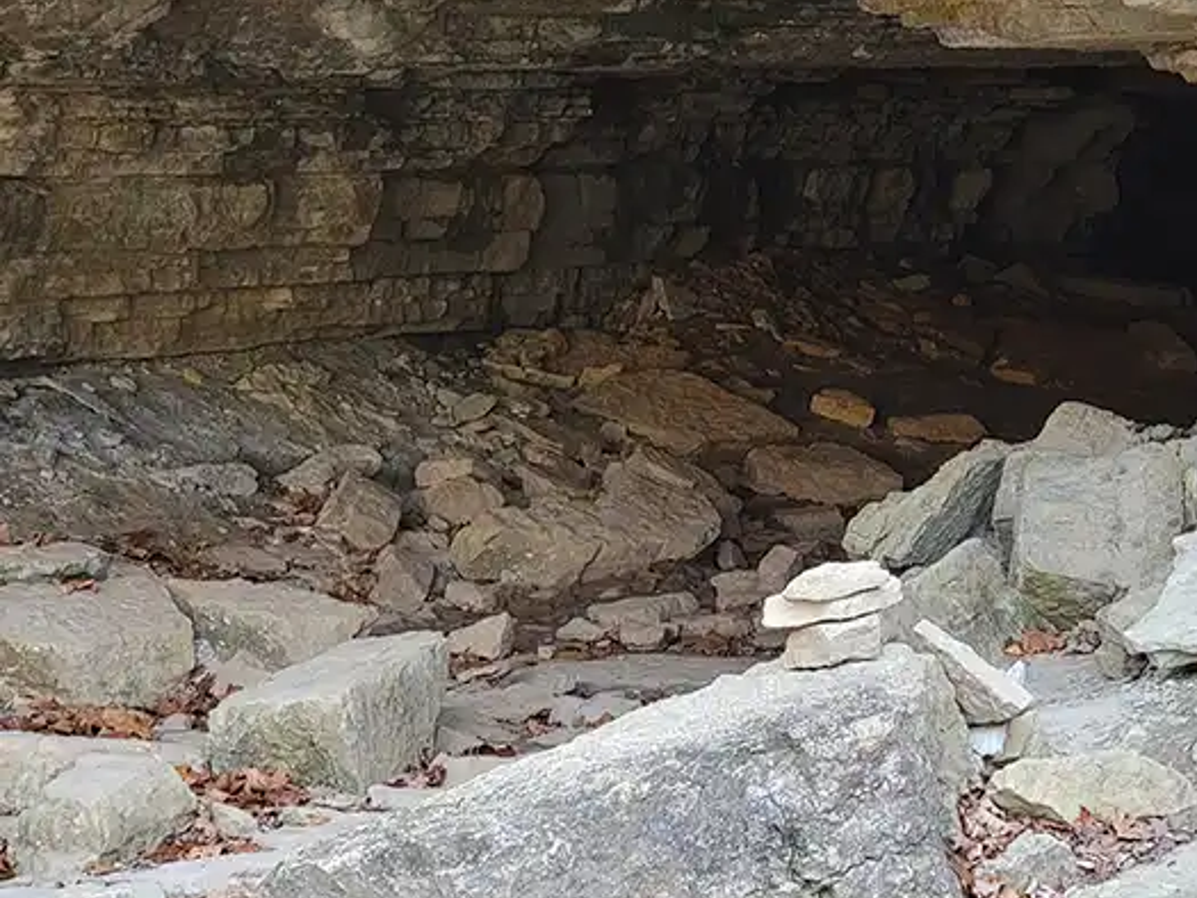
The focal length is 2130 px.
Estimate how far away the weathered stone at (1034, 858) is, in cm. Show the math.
Opposite edges: (975, 871), (1080, 871)
True size ≈ 31.4 cm
Size in the image = 1080 - 975 = 105 px
Depth = focal length * true size / size in the image = 2130 * 31.4 / 105 = 637.0 cm
